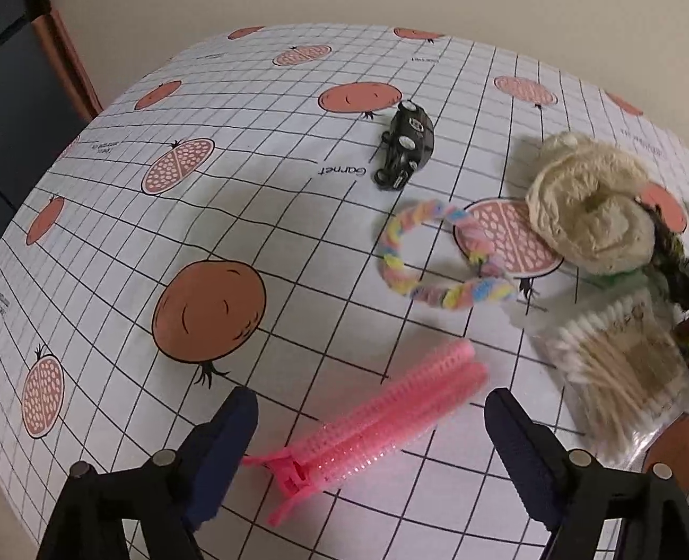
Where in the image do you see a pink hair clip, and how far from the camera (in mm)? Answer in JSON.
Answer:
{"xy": [370, 429], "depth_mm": 109}

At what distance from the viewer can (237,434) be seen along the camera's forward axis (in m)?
0.086

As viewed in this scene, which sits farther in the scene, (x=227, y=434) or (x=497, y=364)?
(x=497, y=364)

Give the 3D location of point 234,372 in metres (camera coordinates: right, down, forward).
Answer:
(-0.054, 0.044, 0.147)

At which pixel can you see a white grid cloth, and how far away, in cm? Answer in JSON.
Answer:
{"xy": [243, 216], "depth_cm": 19.5}

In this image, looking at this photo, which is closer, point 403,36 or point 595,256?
point 595,256

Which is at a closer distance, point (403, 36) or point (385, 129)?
point (385, 129)

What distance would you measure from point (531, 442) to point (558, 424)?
0.246ft

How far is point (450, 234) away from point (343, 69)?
23.6cm

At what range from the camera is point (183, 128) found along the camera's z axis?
267mm

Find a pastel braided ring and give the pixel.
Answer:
(442,253)

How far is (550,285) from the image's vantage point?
15.3cm

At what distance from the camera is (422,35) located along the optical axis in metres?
0.335

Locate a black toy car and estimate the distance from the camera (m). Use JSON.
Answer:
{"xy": [406, 143], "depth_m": 0.167}

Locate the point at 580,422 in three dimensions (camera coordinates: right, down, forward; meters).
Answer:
(0.114, 0.068, 0.116)

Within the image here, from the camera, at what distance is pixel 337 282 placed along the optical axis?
0.166 m

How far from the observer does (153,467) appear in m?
0.063

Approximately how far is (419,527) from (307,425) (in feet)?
0.222

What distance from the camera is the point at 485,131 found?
0.221 m

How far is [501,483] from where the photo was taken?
0.109 metres

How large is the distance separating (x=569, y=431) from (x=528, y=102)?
29.1cm
